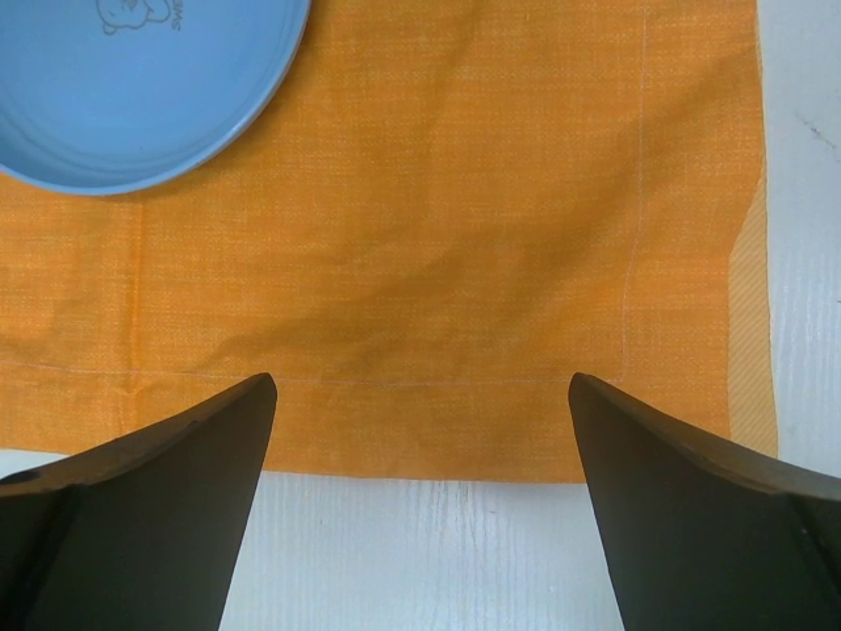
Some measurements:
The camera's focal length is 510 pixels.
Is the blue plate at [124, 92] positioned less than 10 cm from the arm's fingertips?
Nope
